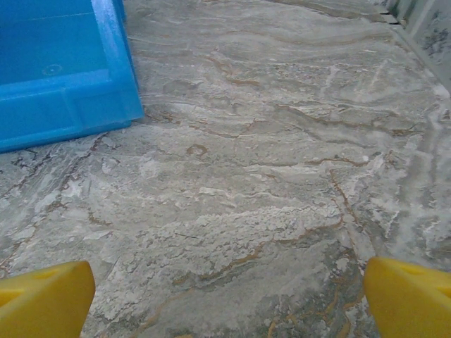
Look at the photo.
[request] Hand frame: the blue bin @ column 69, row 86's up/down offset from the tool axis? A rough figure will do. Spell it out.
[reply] up five centimetres
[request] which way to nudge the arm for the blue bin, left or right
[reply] left
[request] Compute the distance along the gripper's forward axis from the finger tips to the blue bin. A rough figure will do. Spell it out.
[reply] ten centimetres
